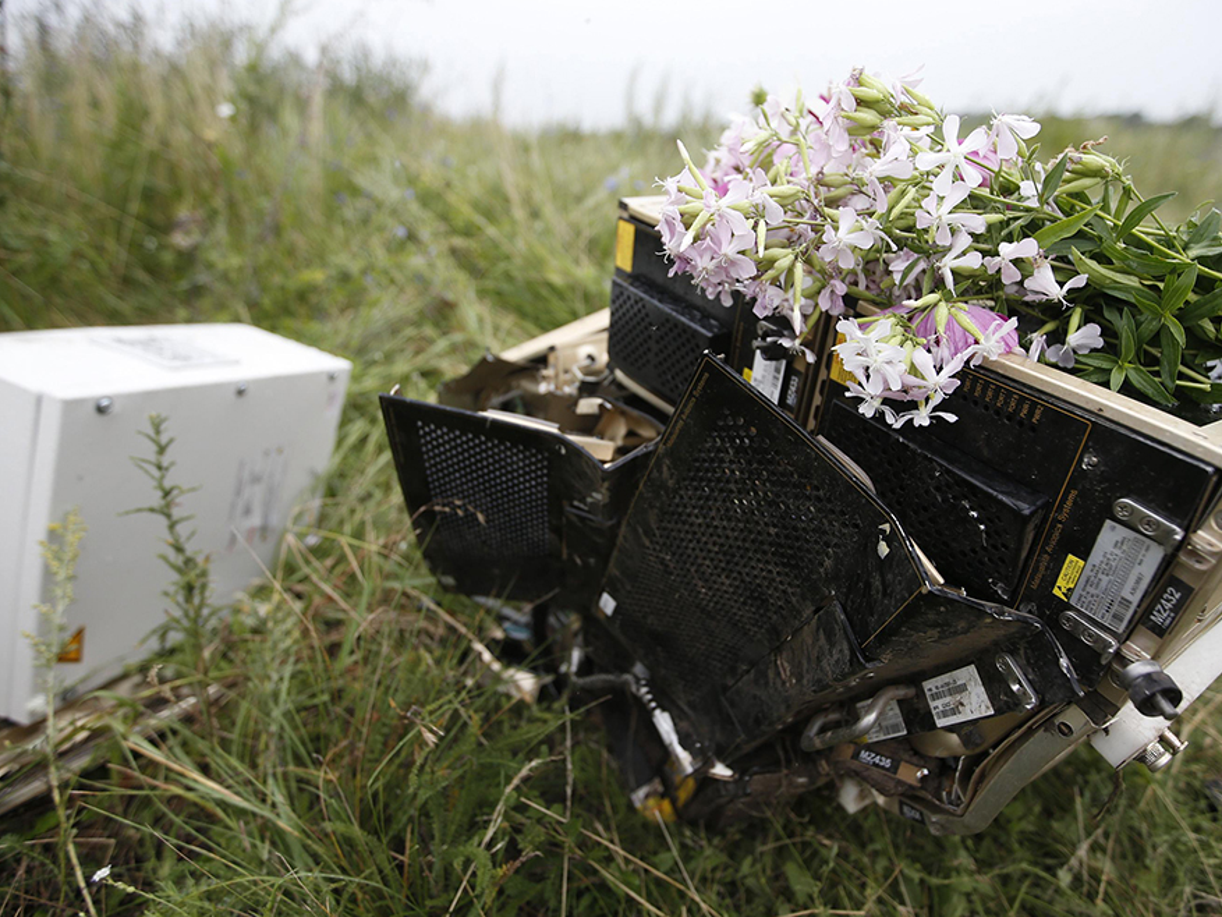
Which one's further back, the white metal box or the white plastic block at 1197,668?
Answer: white metal box
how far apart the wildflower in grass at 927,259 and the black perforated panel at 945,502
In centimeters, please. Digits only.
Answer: 14.9
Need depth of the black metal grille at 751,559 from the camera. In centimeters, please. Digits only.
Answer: 59.6
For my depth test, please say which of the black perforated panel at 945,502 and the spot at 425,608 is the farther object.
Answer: spot at 425,608
